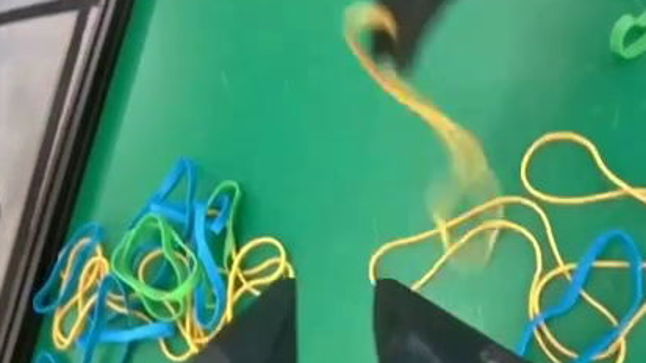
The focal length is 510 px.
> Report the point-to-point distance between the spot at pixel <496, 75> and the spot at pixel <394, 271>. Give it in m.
0.115 metres.
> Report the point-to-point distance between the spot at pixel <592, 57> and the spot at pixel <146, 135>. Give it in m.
0.287 metres.
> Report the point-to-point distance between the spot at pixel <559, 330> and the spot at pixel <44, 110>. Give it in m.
2.025 metres.
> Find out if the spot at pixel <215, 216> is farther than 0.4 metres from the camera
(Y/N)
N.
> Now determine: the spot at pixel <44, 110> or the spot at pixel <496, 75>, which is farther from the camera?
The spot at pixel <44, 110>.
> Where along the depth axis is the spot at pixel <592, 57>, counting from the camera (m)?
0.259 metres.
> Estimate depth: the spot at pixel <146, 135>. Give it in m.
0.372 metres.
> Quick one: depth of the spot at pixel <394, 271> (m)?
0.263 metres.
